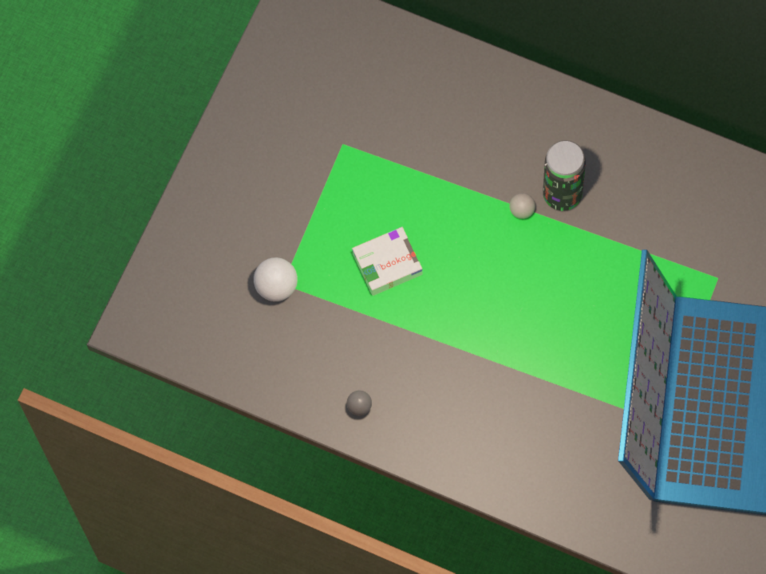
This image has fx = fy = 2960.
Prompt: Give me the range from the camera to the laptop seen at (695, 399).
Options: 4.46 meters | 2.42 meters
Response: 4.46 meters

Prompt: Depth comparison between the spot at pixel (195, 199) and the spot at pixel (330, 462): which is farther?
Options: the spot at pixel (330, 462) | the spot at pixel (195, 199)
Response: the spot at pixel (330, 462)

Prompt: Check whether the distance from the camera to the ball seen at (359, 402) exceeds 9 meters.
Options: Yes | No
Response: No

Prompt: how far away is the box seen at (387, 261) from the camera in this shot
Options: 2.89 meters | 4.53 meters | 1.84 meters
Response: 4.53 meters

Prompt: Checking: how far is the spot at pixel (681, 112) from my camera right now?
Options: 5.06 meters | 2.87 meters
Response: 5.06 meters

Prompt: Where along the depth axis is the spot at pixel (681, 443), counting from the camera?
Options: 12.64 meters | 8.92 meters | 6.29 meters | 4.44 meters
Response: 4.44 meters

